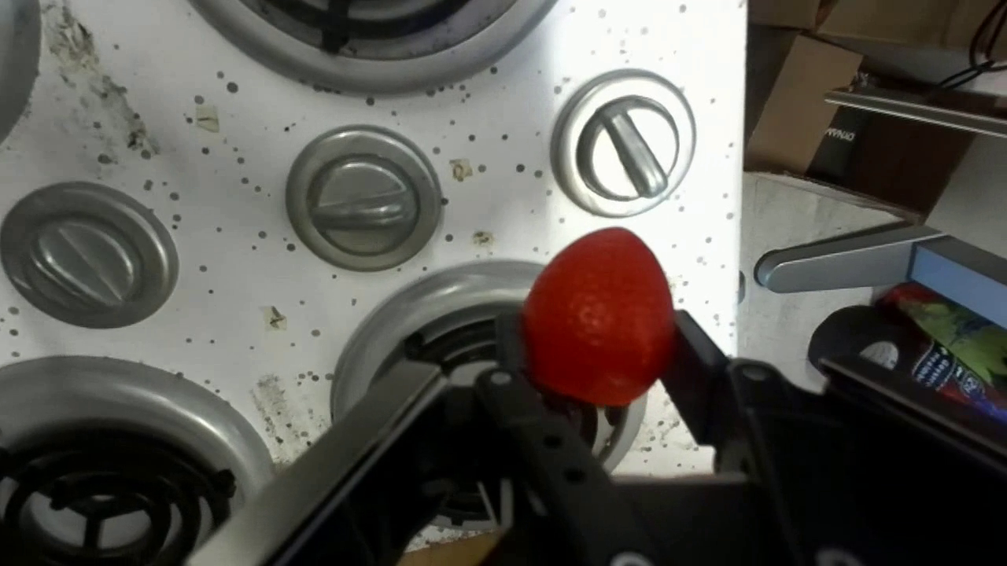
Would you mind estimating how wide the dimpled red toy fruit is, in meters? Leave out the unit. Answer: 0.041
